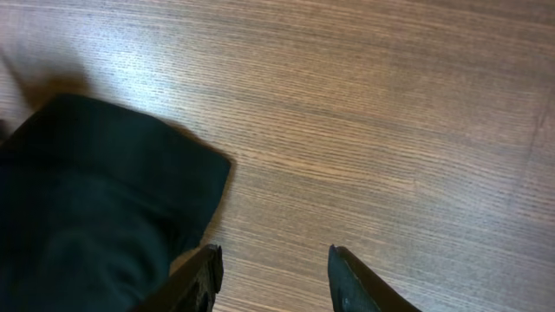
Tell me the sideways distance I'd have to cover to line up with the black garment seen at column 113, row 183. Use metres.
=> 0.146m to the left
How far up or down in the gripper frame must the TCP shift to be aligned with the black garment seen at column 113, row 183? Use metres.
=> 0.056m down
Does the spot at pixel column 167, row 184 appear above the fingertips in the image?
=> Yes
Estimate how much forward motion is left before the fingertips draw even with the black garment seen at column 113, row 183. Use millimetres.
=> About 144mm
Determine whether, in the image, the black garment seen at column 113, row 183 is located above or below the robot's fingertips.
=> Above
